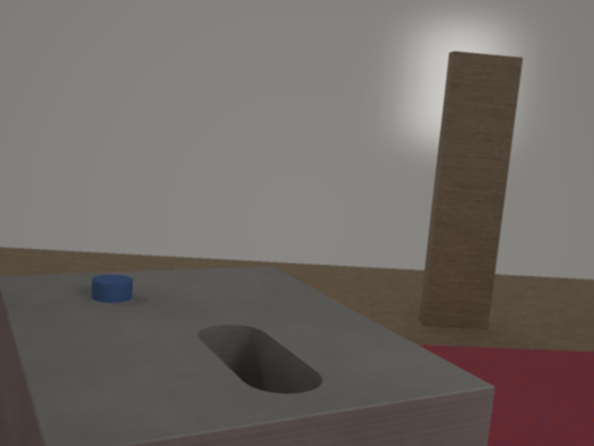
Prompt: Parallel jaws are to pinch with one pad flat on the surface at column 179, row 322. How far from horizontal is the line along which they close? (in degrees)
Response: 90°

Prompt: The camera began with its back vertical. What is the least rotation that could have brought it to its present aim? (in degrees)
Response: 9°

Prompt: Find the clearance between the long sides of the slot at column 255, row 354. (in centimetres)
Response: 3 cm

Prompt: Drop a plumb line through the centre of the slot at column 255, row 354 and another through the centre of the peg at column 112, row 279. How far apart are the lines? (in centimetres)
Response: 9 cm

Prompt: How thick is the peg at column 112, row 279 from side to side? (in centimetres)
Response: 2 cm

